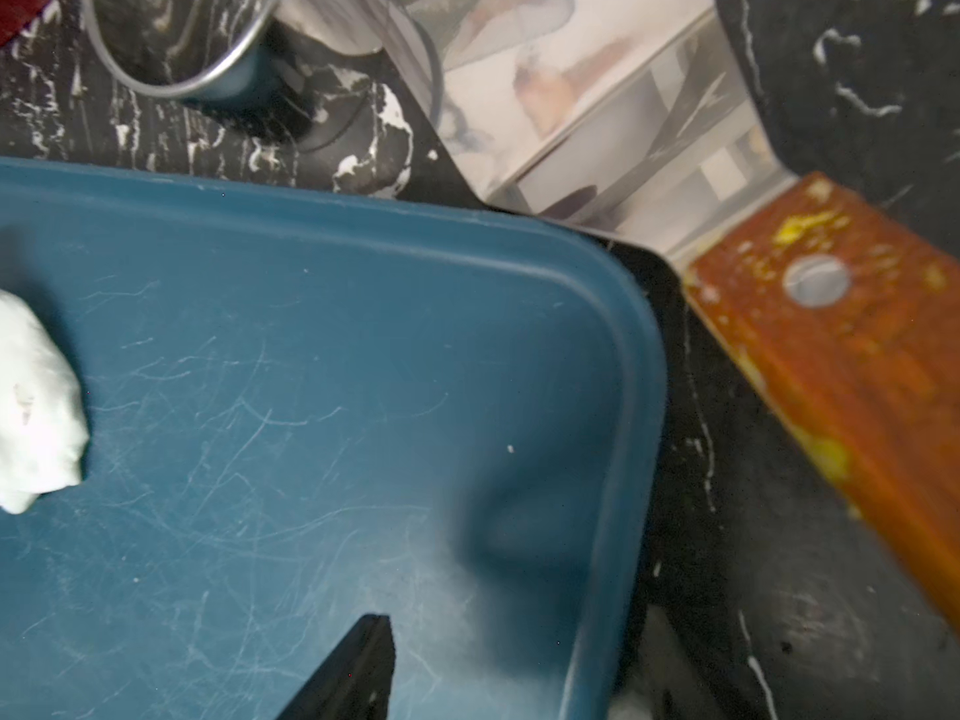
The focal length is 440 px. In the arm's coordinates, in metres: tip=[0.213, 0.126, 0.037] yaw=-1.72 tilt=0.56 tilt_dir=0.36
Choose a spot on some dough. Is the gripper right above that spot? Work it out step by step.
Dough: at (6, 378)
Going straight down, the gripper lands at: (542, 598)
Gap right in the picture ≈ -0.199 m
Gap up in the picture ≈ 0.051 m
Picture right, in the arm's axes = (cos(yaw), sin(yaw)) = (cos(-1.72), sin(-1.72)) = (-0.149, -0.989)
Picture up, in the arm's axes = (-sin(yaw), cos(yaw)) = (0.989, -0.149)
Move = gap right × picture right + gap up × picture up = -0.199 × (-0.149, -0.989) + 0.051 × (0.989, -0.149) = (0.080, 0.189) m
New position = tip + move = (0.213, 0.126) + (0.080, 0.189) = (0.293, 0.315) m
Length of the move = √(0.080² + 0.189²) = 0.205 m
Lined up (within 0.02 m)? 0.205 ≥ 0.02, so no
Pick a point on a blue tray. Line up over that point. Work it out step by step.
Blue tray: at (377, 383)
Going straight down, the gripper lands at: (542, 598)
Gap right in the picture ≈ -0.049 m
Gap up in the picture ≈ 0.050 m
Picture right, in the arm's axes = (cos(yaw), sin(yaw)) = (cos(-1.72), sin(-1.72)) = (-0.149, -0.989)
Picture up, in the arm's axes = (-sin(yaw), cos(yaw)) = (0.989, -0.149)
Move = gap right × picture right + gap up × picture up = -0.049 × (-0.149, -0.989) + 0.050 × (0.989, -0.149) = (0.057, 0.041) m
New position = tip + move = (0.213, 0.126) + (0.057, 0.041) = (0.270, 0.167) m
Length of the move = √(0.057² + 0.041²) = 0.070 m
Already lined up (within 0.02 m)? 0.070 ≥ 0.02, so no
